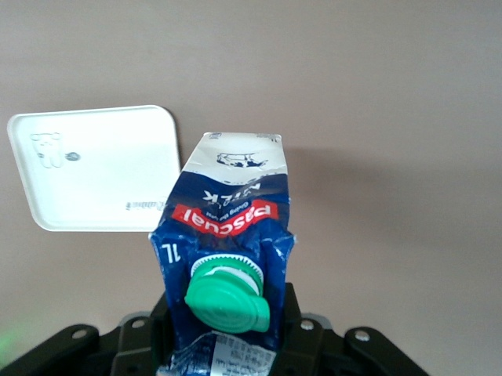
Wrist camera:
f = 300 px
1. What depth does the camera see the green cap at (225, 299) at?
It's 4.6 inches away.
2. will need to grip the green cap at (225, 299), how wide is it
Roughly 1.2 inches.
